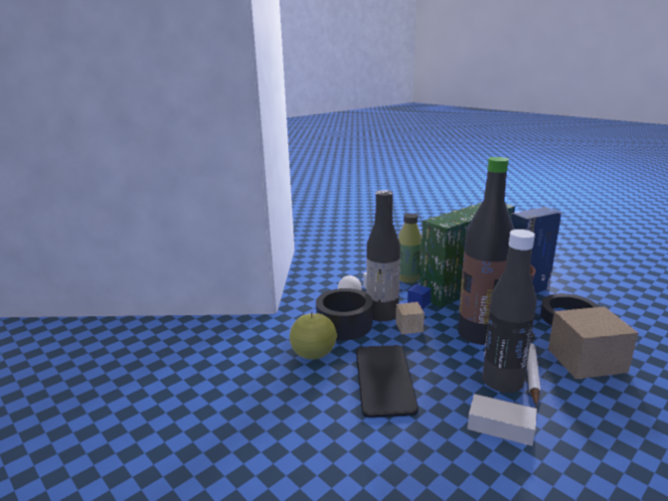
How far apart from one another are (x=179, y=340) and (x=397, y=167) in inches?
53.58

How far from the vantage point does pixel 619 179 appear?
1746mm

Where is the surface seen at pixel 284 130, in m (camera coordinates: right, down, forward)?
(-0.104, -0.256, 1.042)

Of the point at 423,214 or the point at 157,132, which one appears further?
the point at 423,214

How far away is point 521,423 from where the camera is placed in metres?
0.585

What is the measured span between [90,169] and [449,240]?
616 mm

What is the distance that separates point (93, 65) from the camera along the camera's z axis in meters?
0.749

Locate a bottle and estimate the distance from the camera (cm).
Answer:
(383, 260), 82.2 cm

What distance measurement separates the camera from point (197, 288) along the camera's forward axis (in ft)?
2.921

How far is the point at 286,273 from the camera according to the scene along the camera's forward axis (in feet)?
3.442

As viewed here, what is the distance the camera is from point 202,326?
34.36 inches

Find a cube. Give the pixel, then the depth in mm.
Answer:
(410, 318), 817 mm

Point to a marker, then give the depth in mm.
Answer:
[533,375], 688 mm

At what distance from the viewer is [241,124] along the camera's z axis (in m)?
0.775

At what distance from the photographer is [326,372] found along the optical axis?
2.420 ft

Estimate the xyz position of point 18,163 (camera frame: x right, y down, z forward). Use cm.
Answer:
(-51.0, -14.1, 81.2)

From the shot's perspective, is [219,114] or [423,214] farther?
[423,214]

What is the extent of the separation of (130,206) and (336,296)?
0.383 meters

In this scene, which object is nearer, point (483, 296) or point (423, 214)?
point (483, 296)

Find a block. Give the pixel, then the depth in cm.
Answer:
(502,419), 59.3 cm

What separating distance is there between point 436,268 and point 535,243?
0.196 metres
